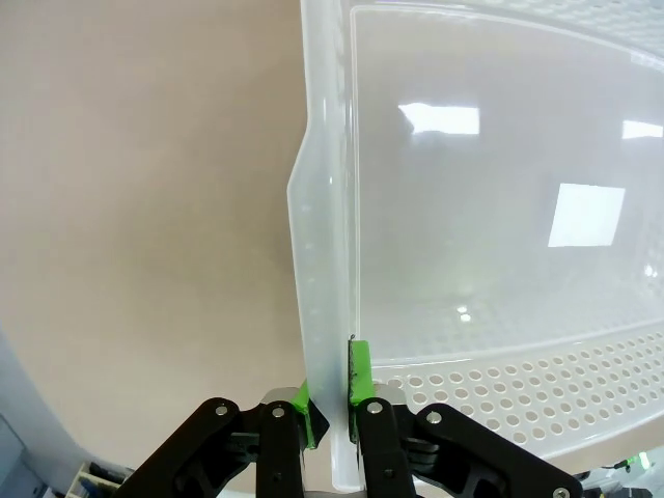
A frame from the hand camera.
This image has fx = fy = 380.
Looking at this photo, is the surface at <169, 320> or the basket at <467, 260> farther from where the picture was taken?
The surface at <169, 320>.

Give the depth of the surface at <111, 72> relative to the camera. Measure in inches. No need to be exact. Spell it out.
Six inches.

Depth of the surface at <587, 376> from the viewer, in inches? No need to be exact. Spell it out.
Seven inches.

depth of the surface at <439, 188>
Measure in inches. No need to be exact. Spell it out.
Seven inches.

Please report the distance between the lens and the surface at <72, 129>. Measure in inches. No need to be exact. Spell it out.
Seven inches.

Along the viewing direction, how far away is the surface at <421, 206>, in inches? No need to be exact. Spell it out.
Seven inches.

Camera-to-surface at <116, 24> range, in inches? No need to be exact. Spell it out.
Six inches.

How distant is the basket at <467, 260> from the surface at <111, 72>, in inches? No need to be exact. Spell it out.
Nine inches.

